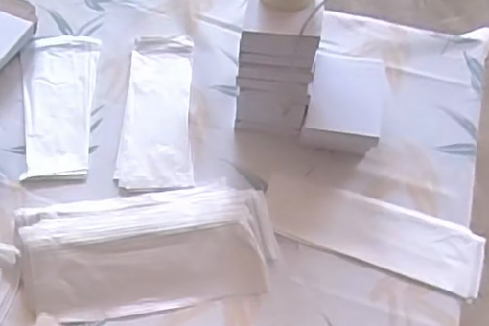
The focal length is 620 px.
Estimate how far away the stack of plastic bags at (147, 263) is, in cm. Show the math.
Opposite edges: (22, 269), (275, 238)
Actual span ≈ 29.4 cm
Span in the image = √((275 - 22)² + (269 - 238)²) = 255 px
Depth = focal length · actual span / span in the image = 620 · 29.4 / 255 = 71.5 cm
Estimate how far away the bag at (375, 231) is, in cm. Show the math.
Opposite edges: (266, 193), (481, 269)
Actual span ≈ 27.0 cm
Span in the image = √((481 - 266)² + (269 - 193)²) = 228 px
Depth = focal length · actual span / span in the image = 620 · 27.0 / 228 = 73.4 cm
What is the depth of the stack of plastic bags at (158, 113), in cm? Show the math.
Opposite edges: (151, 36), (151, 191)
Actual span ≈ 21.3 cm
Span in the image = 191 - 36 = 155 px
Depth = focal length · actual span / span in the image = 620 · 21.3 / 155 = 85.2 cm
